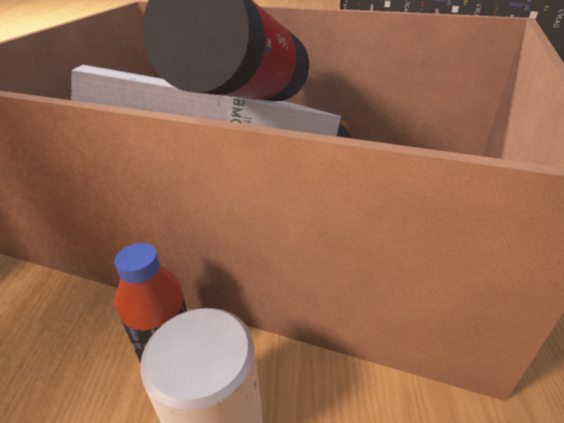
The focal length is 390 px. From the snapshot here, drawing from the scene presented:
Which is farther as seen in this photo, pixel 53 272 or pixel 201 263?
pixel 53 272

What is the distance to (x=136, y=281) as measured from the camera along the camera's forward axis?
11.38 inches

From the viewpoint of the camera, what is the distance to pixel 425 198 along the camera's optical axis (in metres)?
0.247

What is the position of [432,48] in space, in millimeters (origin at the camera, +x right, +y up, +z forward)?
(209, 228, 548)

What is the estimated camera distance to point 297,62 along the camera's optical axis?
1.446 ft

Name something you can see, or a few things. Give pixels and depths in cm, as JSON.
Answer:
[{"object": "bottle", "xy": [224, 49], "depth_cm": 29.5}, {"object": "can", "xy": [203, 369], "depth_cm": 24.6}]

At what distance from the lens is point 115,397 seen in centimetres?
34.6

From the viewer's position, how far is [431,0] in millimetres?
658

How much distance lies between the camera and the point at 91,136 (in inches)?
12.45

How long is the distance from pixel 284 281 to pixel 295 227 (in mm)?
64

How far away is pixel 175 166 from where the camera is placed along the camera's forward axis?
304 mm

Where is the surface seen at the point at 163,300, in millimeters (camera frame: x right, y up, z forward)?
(-91, -69, 303)

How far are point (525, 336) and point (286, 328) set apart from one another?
198 mm

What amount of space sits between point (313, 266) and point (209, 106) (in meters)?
0.215

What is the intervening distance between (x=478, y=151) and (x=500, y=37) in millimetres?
166

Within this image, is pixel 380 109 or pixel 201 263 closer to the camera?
pixel 201 263

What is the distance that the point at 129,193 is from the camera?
34.2cm

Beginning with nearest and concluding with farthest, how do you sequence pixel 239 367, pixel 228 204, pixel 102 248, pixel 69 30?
pixel 239 367 → pixel 228 204 → pixel 102 248 → pixel 69 30
